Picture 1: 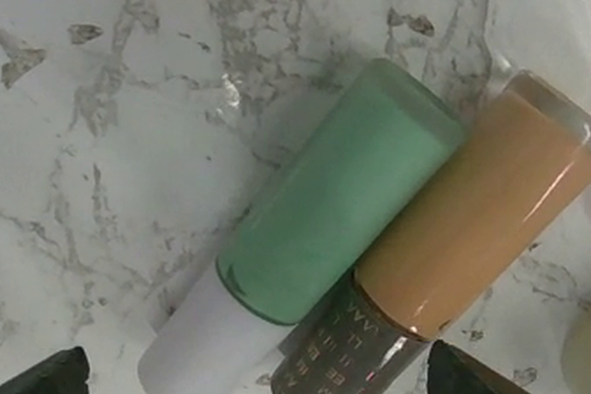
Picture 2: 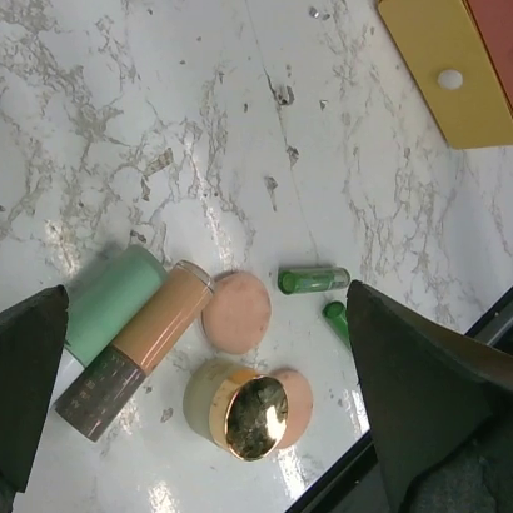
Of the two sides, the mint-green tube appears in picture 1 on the right.
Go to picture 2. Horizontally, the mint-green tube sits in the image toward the left.
